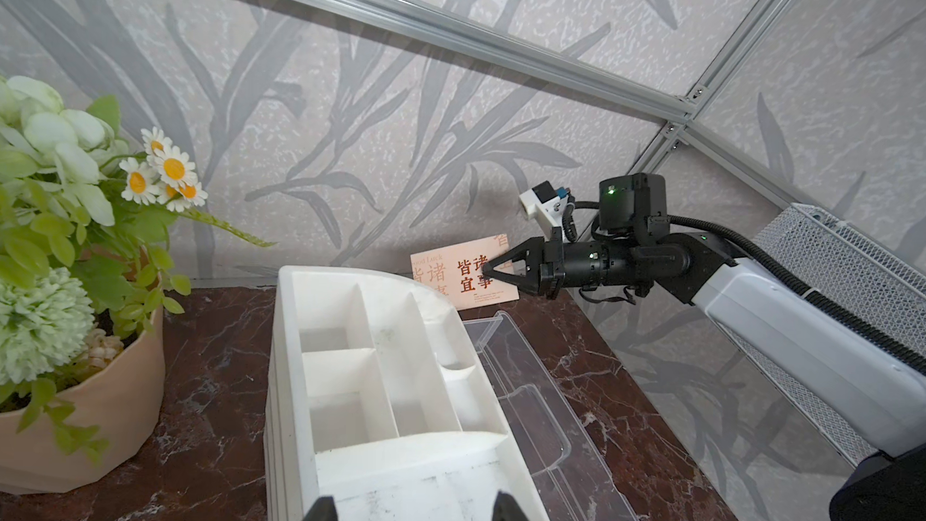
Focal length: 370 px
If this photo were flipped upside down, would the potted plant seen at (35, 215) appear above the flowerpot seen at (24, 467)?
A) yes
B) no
B
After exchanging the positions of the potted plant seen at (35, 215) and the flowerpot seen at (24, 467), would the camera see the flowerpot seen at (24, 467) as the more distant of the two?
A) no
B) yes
A
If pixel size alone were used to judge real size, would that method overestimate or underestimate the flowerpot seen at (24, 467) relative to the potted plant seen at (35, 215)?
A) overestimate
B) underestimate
B
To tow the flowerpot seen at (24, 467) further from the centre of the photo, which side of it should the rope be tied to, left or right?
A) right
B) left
B
